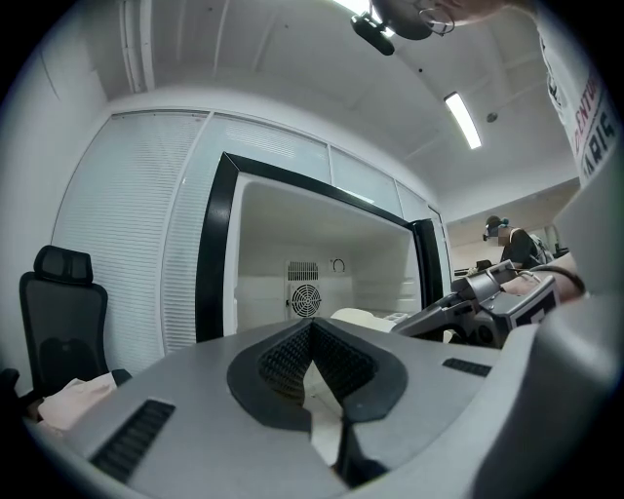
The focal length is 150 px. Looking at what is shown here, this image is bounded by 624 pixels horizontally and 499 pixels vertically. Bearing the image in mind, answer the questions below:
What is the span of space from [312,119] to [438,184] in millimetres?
3414

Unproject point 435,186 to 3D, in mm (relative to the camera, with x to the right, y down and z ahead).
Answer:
(3064, -1525, 2876)

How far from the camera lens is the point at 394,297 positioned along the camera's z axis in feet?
1.07

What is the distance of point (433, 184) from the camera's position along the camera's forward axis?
2.85 meters

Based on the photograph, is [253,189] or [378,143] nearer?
[253,189]

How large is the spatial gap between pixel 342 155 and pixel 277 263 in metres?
1.47

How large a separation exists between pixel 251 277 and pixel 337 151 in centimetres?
151.8

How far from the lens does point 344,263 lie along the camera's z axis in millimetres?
449

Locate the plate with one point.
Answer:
[366, 318]

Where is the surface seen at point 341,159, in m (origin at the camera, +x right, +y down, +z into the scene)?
(0.295, -0.885, 1.326)

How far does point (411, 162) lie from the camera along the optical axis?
7.863ft

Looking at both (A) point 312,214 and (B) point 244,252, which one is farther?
(B) point 244,252

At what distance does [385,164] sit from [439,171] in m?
2.04

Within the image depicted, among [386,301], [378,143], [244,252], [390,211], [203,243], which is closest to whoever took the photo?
[203,243]

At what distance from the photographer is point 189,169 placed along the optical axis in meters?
0.68

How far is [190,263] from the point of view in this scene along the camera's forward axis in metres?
0.62

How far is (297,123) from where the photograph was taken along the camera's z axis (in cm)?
117.8

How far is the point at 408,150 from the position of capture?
2.25 meters
